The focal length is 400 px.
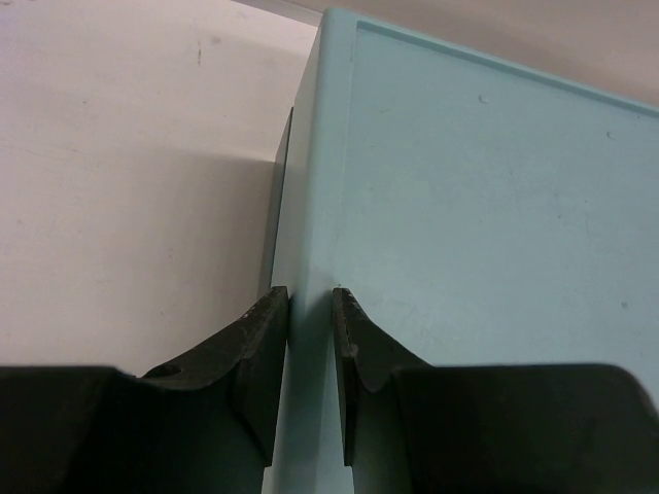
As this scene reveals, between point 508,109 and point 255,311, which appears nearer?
point 255,311

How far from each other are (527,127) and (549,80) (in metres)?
0.031

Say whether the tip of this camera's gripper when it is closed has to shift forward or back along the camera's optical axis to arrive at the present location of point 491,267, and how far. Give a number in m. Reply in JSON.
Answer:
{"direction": "forward", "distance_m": 0.025}

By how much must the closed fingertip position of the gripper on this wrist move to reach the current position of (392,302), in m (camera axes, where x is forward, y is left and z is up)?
(0.011, -0.030, -0.003)

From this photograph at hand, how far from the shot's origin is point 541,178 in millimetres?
193

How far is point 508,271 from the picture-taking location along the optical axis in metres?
0.177

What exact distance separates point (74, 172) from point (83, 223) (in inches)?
1.58

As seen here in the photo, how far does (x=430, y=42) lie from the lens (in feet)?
0.622

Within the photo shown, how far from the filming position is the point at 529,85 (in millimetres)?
204

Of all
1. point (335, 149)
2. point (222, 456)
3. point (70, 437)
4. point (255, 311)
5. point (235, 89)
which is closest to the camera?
point (70, 437)

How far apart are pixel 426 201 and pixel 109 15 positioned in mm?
321

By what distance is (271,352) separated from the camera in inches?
4.38

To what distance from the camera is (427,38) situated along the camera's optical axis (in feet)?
0.622

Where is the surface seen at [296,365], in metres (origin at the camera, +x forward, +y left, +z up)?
(0.138, 0.012, -0.039)

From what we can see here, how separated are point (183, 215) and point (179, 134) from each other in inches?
2.68

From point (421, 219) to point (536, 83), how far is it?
0.346ft

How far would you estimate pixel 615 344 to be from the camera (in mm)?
184

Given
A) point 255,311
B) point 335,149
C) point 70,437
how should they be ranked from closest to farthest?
1. point 70,437
2. point 255,311
3. point 335,149

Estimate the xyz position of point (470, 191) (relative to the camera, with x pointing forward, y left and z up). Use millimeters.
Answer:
(180, -62, 27)

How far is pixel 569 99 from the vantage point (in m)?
0.209

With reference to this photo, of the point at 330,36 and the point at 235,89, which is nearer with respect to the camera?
the point at 330,36

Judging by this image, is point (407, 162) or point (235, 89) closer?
point (407, 162)

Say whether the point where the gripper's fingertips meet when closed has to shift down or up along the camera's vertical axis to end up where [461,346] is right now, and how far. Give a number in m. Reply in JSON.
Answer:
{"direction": "down", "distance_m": 0.022}

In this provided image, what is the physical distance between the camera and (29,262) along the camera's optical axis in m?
0.271

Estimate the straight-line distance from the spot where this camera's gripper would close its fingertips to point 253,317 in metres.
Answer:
0.043

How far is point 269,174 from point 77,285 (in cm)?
16.2

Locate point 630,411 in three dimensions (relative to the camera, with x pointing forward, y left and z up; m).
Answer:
(0.032, -0.024, -0.013)
